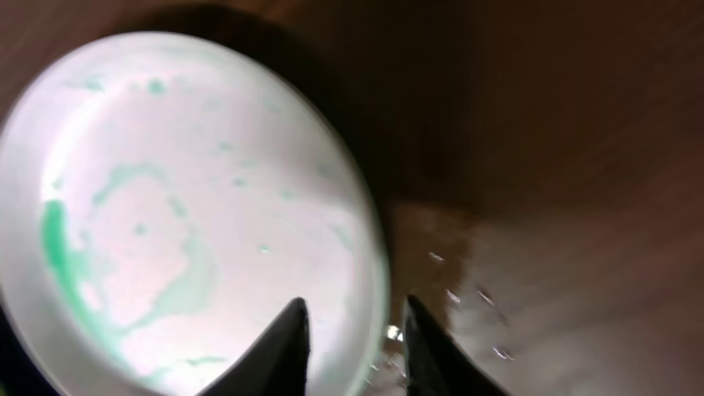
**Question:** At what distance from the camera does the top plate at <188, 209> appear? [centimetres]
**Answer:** around 16.0 cm

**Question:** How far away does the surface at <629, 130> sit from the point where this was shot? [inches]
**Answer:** around 4.7 in

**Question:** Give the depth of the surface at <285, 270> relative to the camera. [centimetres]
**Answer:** around 15.3 cm

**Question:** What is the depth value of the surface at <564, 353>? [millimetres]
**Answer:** around 134 mm

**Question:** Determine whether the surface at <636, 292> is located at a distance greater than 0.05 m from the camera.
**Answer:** yes

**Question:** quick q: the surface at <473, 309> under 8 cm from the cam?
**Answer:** no

